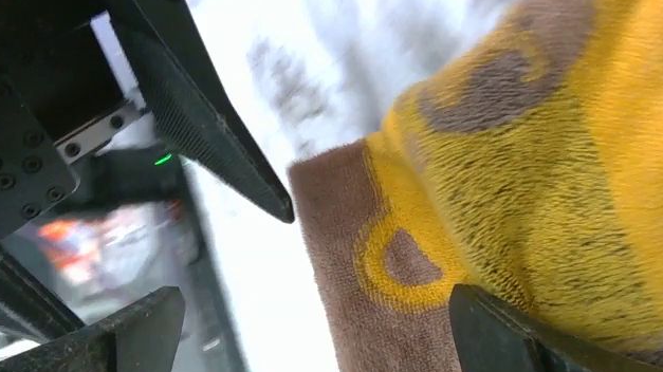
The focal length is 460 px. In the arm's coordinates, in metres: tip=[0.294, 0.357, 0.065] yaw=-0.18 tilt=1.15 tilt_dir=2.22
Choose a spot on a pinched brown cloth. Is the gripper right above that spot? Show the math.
Pinched brown cloth: at (563, 180)
Where the gripper would land: (381, 279)
Offset right in the picture ~ 0.056 m
Offset up in the picture ~ 0.040 m
Picture right, in the arm's axes = (cos(yaw), sin(yaw)) = (cos(-0.18), sin(-0.18)) = (0.984, -0.179)
Picture up, in the arm's axes = (-sin(yaw), cos(yaw)) = (0.179, 0.984)
Move = offset right * picture right + offset up * picture up = 0.056 * (0.984, -0.179) + 0.040 * (0.179, 0.984) = (0.062, 0.029) m
New position = tip + move = (0.294, 0.357) + (0.062, 0.029) = (0.356, 0.386) m
Distance to move = sqrt(0.062**2 + 0.029**2) = 0.068 m
Lined up (within 0.02 m)? 0.068 >= 0.02, so no
